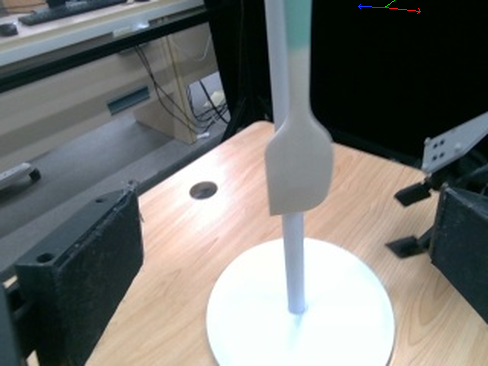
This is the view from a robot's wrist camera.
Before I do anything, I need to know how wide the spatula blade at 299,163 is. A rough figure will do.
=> 5 centimetres
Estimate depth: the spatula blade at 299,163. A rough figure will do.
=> 22 centimetres
